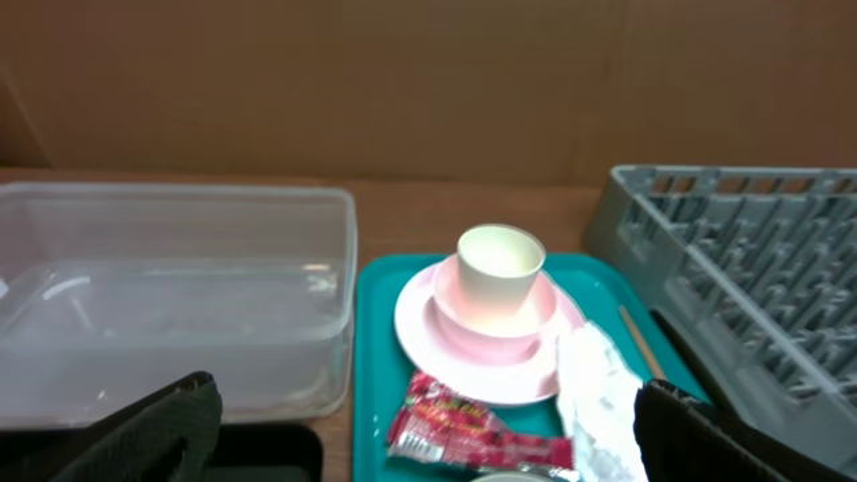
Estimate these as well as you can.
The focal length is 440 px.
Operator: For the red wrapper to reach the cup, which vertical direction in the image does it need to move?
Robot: up
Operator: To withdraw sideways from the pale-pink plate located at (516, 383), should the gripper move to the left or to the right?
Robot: left
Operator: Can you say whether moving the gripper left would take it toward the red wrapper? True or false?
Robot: False.
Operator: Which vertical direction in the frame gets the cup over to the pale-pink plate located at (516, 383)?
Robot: down
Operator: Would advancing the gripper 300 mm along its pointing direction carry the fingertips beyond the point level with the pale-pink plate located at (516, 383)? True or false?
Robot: True.
